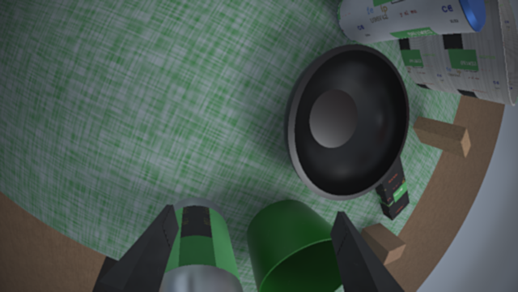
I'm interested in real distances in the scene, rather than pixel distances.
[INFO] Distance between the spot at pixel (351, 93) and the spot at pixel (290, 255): 19cm
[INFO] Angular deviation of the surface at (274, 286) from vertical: 5 deg
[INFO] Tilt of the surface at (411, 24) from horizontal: 90 deg
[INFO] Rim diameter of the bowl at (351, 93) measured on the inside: 13cm
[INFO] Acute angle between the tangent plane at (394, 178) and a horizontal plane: 0 deg
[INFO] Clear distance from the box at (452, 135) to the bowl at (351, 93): 7cm
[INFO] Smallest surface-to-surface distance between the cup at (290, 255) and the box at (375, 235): 8cm
